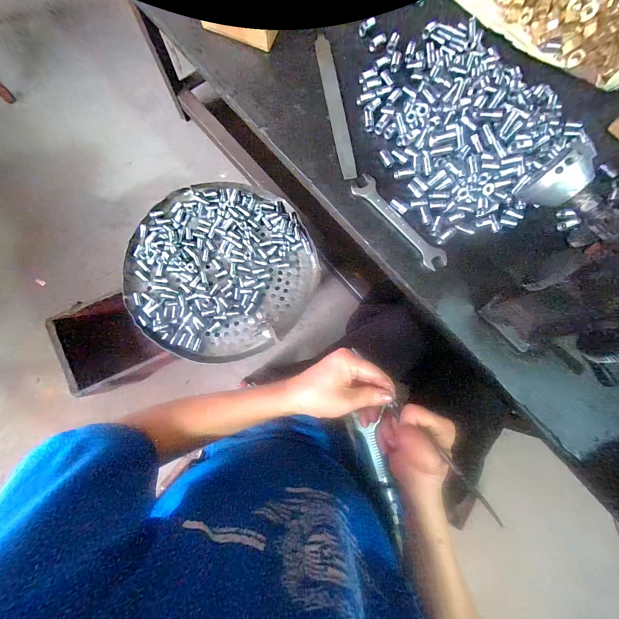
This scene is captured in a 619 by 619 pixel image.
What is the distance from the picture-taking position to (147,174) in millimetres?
1091

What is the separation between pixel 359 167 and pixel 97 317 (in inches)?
32.07

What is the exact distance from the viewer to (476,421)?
42.8 cm

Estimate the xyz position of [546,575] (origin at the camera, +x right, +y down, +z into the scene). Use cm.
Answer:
(95.0, 106.9, 106.6)

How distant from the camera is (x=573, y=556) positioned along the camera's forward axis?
101.1cm

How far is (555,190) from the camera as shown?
8.78 inches

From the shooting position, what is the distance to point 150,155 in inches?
42.50

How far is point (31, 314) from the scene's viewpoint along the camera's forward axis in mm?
893

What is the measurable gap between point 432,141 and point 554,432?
45.2cm

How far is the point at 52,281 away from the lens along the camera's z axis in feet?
3.136

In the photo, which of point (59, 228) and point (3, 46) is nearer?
point (59, 228)

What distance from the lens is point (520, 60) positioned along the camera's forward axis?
46.2 centimetres

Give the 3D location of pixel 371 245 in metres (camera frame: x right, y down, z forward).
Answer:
(0.091, -0.095, 0.394)

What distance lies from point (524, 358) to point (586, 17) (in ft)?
1.977

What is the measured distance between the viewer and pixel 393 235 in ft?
1.280

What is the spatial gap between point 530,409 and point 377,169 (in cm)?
41.1

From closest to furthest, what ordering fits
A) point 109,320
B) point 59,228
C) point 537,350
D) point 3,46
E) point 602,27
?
point 537,350
point 602,27
point 109,320
point 59,228
point 3,46

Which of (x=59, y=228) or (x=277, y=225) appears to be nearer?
(x=277, y=225)

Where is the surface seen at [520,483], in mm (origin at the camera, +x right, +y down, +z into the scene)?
(916, 758, 1154)

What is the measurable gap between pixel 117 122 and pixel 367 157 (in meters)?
1.216

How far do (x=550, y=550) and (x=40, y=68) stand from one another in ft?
8.979

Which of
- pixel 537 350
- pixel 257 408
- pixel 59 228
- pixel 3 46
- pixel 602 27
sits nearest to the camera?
pixel 257 408

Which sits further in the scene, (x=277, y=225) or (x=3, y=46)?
(x=3, y=46)
